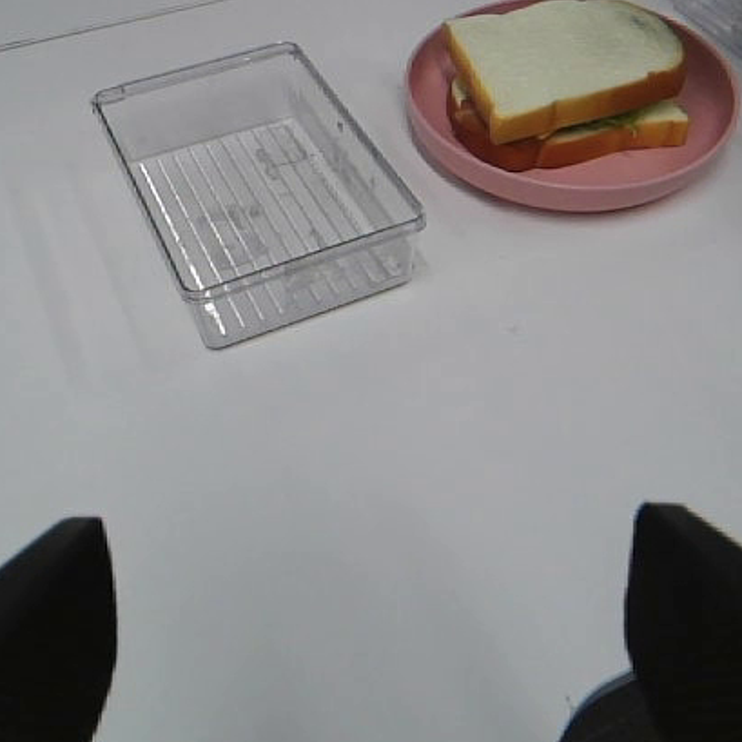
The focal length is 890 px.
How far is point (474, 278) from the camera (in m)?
0.502
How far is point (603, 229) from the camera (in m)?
0.527
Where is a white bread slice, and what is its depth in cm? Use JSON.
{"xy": [552, 64], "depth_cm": 54.5}
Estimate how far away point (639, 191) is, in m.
0.518
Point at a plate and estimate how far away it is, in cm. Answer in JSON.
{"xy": [628, 178], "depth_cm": 54.9}
